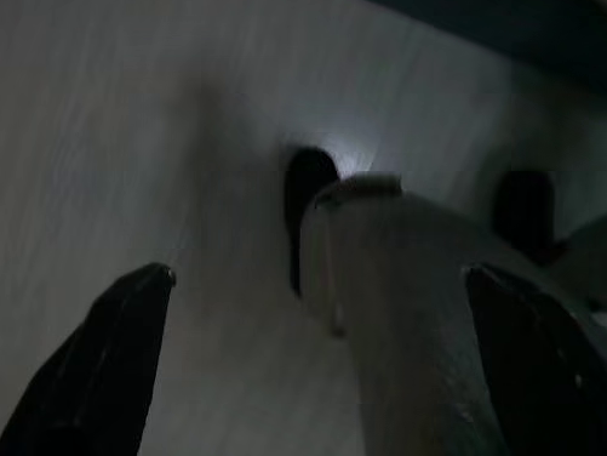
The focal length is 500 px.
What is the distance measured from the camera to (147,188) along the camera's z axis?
0.60 meters

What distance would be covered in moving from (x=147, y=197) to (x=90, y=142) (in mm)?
94

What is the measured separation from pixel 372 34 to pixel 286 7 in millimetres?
107

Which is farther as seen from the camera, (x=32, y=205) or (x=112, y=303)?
(x=32, y=205)

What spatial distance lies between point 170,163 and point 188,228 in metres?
0.08

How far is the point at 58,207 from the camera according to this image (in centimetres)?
59.9

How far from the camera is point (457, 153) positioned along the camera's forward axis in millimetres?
618

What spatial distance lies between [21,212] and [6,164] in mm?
62

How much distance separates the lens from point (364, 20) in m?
0.58

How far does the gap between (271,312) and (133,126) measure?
11.41 inches

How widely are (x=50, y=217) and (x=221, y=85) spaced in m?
0.27

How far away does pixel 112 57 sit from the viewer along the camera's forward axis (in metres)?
0.57

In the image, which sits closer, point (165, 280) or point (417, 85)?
point (165, 280)

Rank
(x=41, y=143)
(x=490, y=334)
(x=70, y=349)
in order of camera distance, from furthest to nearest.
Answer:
(x=41, y=143)
(x=490, y=334)
(x=70, y=349)

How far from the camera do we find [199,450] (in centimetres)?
66.9

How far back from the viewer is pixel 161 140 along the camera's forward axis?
59.2 cm

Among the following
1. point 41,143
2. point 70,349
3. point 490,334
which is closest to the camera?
point 70,349

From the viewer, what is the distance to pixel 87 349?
7.3 cm

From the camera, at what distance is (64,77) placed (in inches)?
22.55

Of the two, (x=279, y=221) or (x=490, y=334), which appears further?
(x=279, y=221)

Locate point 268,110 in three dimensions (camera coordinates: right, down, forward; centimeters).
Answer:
(-4.3, -14.2, 59.6)

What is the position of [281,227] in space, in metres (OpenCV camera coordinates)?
(-0.028, -0.001, 0.622)

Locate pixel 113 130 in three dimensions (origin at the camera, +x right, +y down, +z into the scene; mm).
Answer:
(-231, -119, 587)
